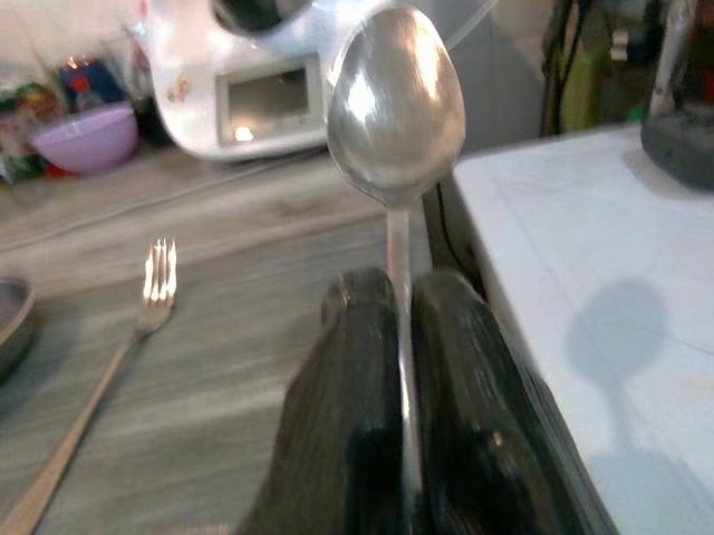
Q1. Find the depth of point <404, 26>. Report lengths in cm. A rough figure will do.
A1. 13 cm

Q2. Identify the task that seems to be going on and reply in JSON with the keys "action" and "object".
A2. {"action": "holding up", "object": "spoon"}

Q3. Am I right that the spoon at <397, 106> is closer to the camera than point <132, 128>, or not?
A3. yes

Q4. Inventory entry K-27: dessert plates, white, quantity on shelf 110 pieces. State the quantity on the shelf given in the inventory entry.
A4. The entry lists 110 pieces on the shelf.

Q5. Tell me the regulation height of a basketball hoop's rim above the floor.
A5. 10 feet (about 3.05 m)

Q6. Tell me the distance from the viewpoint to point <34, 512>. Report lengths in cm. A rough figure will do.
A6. 19 cm

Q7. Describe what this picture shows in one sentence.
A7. A dark gripper holds a shiny metal spoon upright above a wood-grain surface, with a fork lying to the left and a purple bowl in the background.

